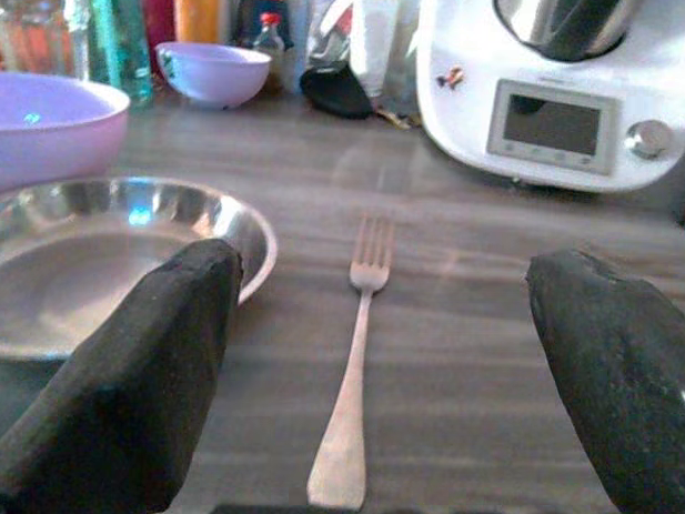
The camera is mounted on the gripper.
camera range gap pixel 199,86 over the fork seen at 353,378 (cm): 33.0
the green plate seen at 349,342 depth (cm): Not in the image
plate (x, y): 99,258
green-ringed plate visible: No
